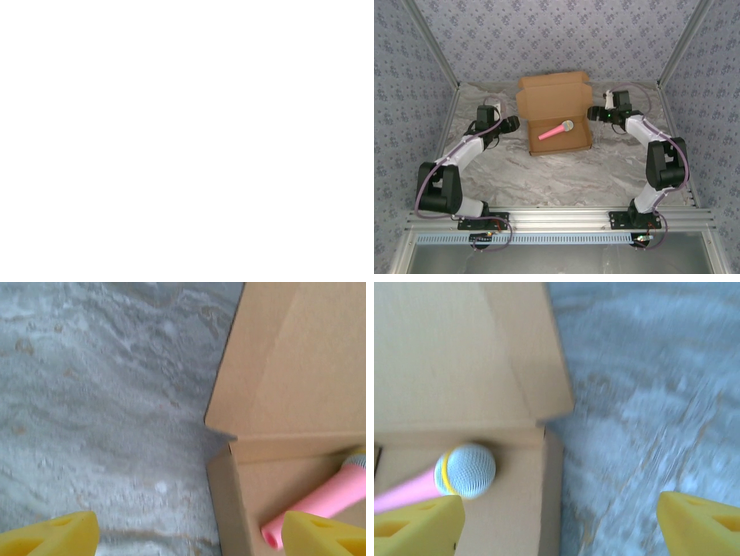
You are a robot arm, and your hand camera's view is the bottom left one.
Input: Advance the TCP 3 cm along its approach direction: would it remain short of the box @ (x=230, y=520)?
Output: yes
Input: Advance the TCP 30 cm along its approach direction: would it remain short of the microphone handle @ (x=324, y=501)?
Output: no
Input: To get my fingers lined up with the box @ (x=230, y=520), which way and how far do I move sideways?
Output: right: 3.3 cm
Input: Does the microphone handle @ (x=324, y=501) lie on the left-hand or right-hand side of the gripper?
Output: right
